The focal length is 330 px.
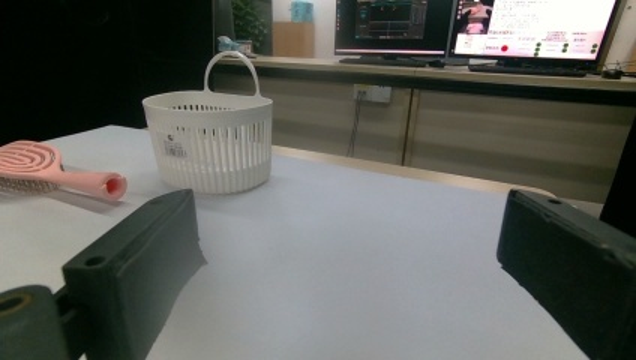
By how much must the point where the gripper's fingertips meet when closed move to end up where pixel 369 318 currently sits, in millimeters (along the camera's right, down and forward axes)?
(26, 87, 106)

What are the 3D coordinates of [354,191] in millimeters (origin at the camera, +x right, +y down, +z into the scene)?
(46, 15, 400)

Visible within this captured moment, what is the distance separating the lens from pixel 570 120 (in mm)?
1282

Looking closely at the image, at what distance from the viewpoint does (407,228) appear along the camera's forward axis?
323mm

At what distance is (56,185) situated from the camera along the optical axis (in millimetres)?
390

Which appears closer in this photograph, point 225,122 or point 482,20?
point 225,122

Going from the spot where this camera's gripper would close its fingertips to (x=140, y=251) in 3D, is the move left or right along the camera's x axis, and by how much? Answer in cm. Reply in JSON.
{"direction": "left", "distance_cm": 4.3}

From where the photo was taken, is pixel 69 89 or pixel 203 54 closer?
pixel 69 89

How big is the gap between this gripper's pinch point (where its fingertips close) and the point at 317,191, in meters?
0.29

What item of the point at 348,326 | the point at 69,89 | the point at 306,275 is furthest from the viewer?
the point at 69,89

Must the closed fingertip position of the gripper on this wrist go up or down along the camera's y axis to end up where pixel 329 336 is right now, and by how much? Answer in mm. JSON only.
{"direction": "down", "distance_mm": 92}

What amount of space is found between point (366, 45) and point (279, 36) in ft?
9.90

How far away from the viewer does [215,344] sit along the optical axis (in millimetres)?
198

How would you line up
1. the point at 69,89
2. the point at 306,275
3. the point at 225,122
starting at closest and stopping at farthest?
the point at 306,275, the point at 225,122, the point at 69,89

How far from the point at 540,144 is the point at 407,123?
55.2 centimetres

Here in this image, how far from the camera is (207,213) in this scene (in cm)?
34.3

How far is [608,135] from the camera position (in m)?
1.26

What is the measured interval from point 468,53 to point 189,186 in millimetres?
1636

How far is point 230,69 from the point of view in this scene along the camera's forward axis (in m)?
1.74

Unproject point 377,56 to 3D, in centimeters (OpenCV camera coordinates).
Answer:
(33.2, -68.2, 180.4)

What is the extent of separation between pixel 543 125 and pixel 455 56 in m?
0.55

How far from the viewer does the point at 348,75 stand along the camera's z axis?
150.8 cm

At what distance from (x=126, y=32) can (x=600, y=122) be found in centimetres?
188.8

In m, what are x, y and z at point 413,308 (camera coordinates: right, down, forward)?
(0.067, 0.090, 0.227)

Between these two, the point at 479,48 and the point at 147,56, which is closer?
the point at 147,56

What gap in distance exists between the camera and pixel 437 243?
300 millimetres

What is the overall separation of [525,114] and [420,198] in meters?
1.24
